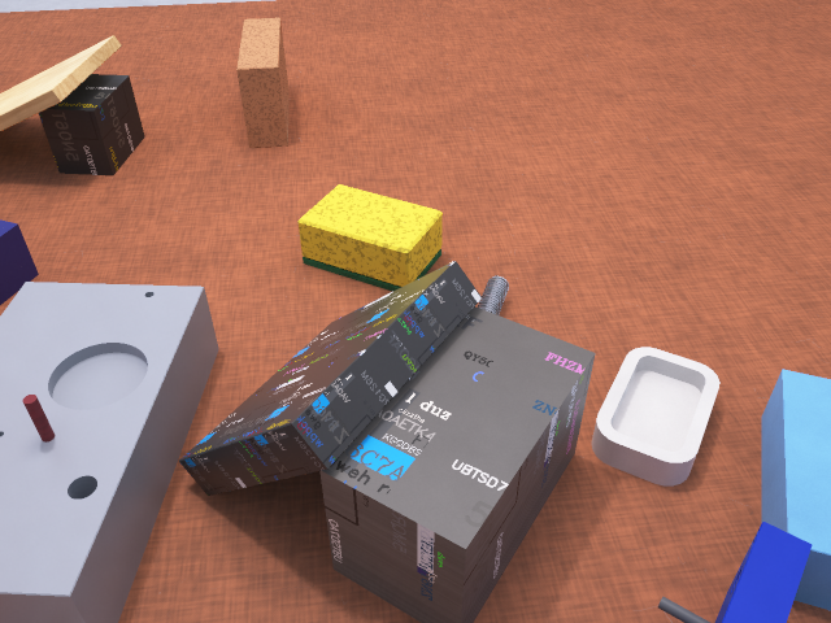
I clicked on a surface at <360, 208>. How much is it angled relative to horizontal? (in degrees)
0

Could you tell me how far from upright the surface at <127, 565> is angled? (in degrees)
0

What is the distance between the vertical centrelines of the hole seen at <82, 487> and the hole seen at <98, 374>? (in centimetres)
7.6

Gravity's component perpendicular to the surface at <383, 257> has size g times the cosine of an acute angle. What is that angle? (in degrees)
90

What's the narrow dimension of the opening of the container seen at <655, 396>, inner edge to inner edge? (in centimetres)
4.0

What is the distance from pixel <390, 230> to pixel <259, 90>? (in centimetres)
23.8

